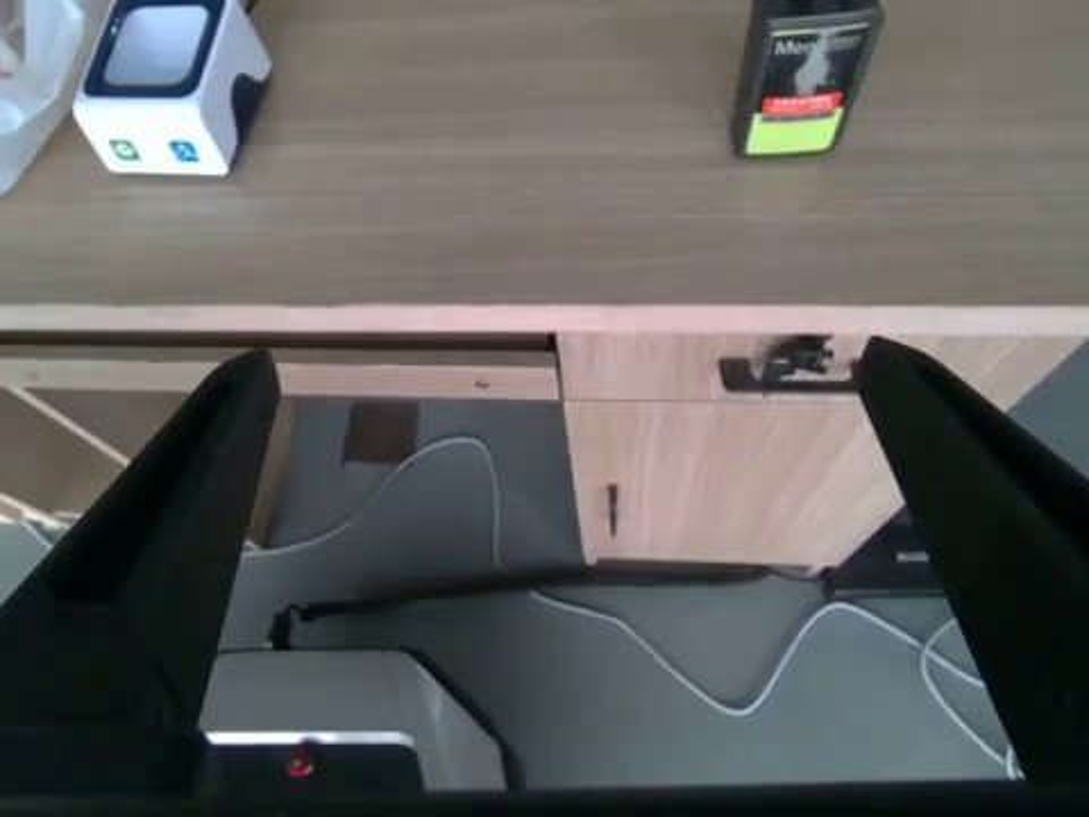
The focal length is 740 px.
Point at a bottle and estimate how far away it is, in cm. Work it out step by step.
Position in the image: (813, 35)
Opposite edges: (744, 66), (855, 88)
Apparent size = √((855 − 744)² + (88 − 66)²) = 113 px
Actual size ≈ 6.4 cm
Depth = focal length × actual size ÷ apparent size = 740 × 6.4 ÷ 113 = 41.9 cm
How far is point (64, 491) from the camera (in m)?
1.088
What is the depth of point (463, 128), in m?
0.511
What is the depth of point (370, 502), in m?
1.162
